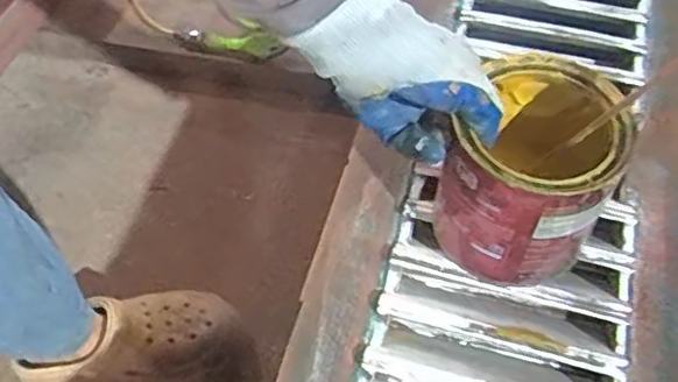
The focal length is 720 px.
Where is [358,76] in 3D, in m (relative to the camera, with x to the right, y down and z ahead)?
(0.011, -0.064, 0.403)

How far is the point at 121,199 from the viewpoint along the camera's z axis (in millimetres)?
1023

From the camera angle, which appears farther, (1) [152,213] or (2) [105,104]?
(2) [105,104]

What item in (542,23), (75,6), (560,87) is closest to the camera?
(560,87)

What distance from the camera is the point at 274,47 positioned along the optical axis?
1077mm

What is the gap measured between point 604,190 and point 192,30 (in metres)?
0.815

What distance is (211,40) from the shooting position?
3.601 ft

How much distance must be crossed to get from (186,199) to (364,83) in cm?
65.1

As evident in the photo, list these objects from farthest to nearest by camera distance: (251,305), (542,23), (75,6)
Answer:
(75,6), (251,305), (542,23)

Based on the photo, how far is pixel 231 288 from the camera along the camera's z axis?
93.9 cm

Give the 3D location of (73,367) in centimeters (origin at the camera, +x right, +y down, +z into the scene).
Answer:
(-29.3, 19.5, 79.5)

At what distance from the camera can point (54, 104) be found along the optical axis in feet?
3.762

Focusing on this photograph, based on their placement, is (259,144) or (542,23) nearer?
(542,23)

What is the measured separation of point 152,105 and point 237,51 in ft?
0.519

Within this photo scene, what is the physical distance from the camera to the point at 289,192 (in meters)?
1.027

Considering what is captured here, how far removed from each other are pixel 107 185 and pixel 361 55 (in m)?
0.737

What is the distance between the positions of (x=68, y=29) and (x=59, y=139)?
186 millimetres

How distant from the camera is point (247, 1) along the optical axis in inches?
15.27

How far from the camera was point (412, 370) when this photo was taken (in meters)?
0.475

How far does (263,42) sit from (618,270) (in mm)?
699

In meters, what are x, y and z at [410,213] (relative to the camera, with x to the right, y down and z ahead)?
(0.055, 0.017, 0.553)

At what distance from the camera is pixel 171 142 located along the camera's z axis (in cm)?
107.3

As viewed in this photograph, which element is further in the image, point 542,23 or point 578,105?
point 542,23
